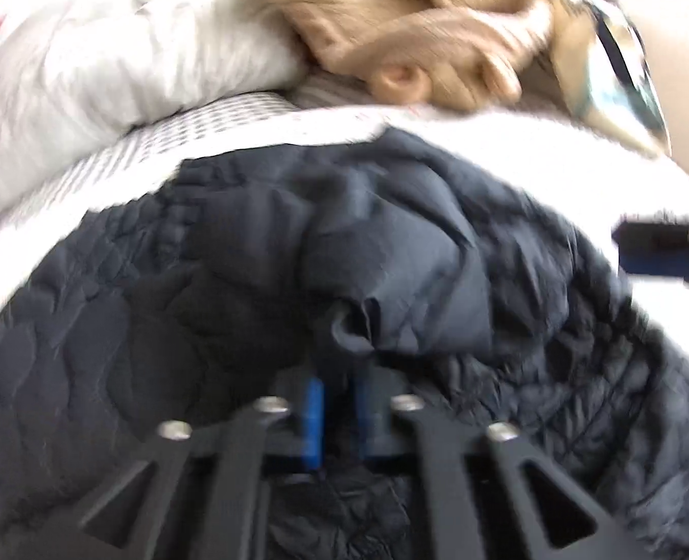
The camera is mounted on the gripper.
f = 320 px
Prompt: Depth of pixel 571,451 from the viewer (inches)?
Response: 4.7 in

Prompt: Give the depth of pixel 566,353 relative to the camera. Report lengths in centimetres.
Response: 15.0 cm

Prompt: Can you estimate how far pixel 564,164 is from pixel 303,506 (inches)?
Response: 16.8 in

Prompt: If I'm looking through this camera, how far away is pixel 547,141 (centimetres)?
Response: 34.1 cm

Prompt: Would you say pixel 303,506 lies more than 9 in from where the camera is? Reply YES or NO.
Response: NO

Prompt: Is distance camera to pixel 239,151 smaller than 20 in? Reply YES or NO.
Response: YES

